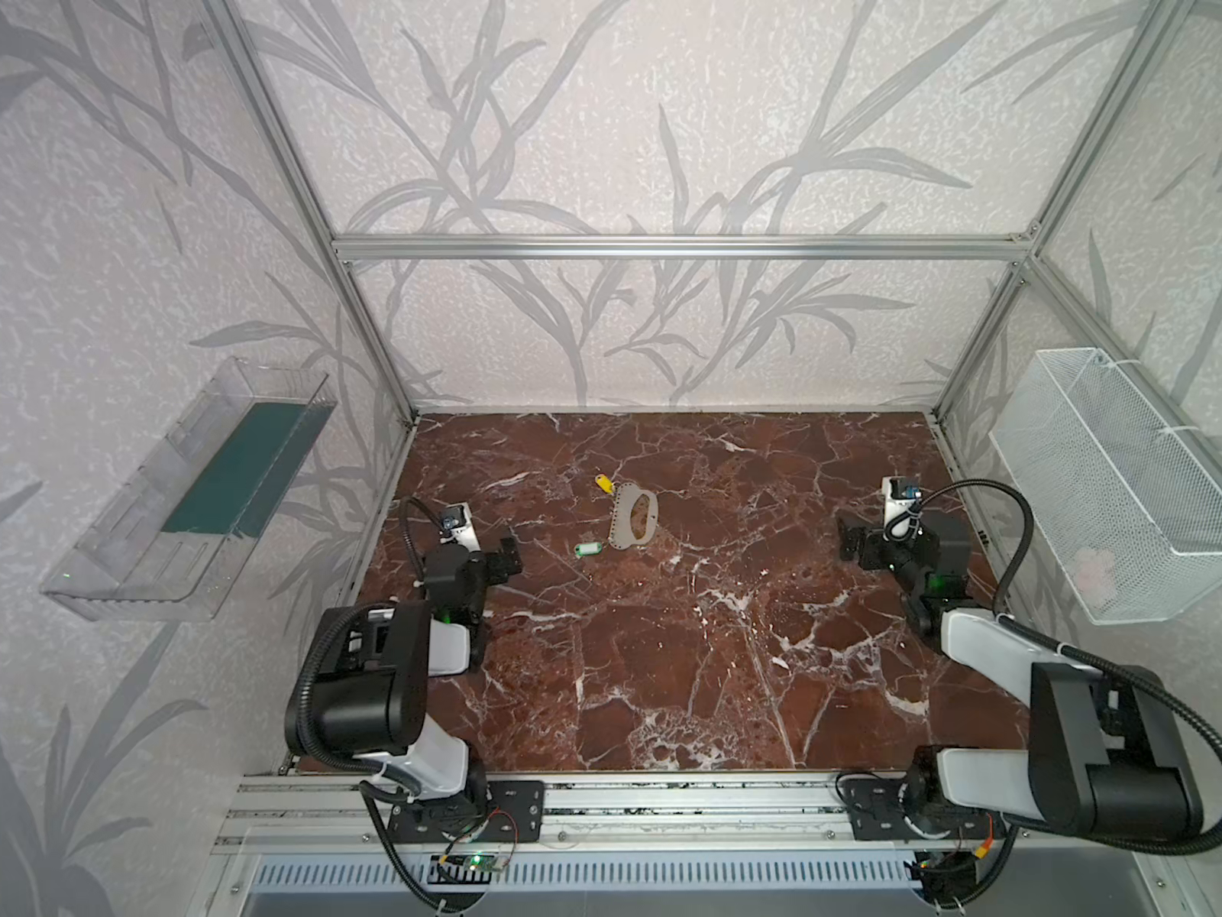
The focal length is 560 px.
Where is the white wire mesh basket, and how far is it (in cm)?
(1126, 541), 78.4 cm
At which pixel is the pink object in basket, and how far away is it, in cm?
(1092, 570), 74.7 cm
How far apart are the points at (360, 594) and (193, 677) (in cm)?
27.6
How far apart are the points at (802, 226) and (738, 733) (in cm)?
82.2
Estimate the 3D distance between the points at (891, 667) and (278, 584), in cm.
96.3
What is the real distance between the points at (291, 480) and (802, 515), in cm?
82.9
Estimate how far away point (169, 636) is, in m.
0.670
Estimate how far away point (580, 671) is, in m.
0.877
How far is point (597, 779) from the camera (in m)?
0.786
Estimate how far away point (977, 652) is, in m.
0.593
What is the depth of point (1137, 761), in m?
0.441
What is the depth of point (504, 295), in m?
1.060
